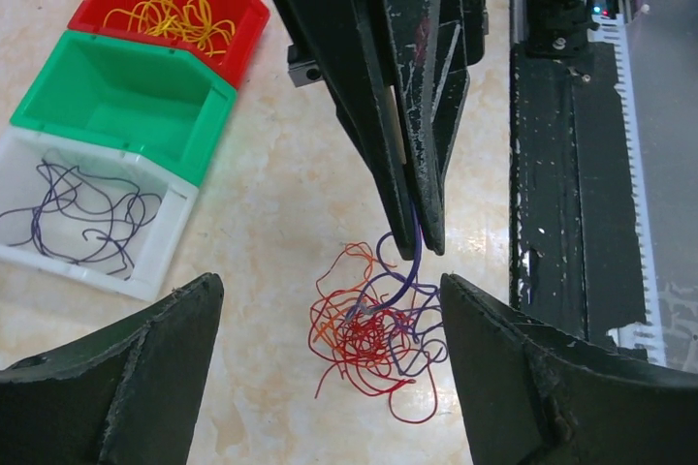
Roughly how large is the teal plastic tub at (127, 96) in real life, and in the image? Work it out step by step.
Physical size ≈ 18.6 cm
Opposite edges: (43, 69), (223, 129)
Size in pixels = √((223 - 43)² + (129 - 69)²) = 190 px
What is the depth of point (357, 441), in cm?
36.4
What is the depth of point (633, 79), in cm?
47.3
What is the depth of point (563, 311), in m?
0.391
